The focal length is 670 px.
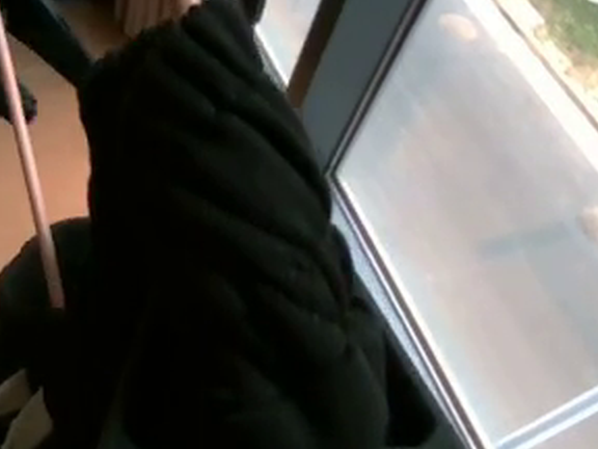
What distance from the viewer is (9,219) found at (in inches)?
50.13

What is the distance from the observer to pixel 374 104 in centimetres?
128.2

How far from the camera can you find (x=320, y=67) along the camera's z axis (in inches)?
44.68

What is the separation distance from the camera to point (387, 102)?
1273 mm

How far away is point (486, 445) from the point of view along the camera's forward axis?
118.3 centimetres

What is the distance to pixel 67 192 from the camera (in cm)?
137.2

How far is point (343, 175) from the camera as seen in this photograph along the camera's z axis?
144.4cm
